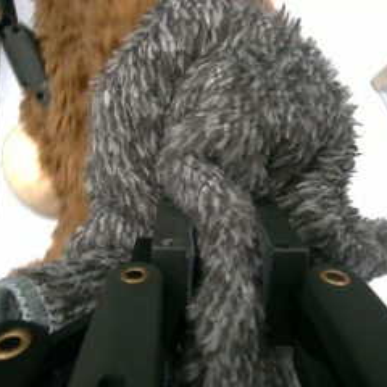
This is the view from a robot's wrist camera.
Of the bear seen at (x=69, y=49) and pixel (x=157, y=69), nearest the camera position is pixel (x=157, y=69).
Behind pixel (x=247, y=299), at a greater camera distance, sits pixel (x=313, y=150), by 1 inch.
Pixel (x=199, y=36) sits 4 inches from the camera.
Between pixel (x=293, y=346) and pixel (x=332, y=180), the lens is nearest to pixel (x=293, y=346).
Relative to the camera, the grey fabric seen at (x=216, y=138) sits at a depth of 3 inches.
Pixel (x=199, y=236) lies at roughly 3 inches from the camera.
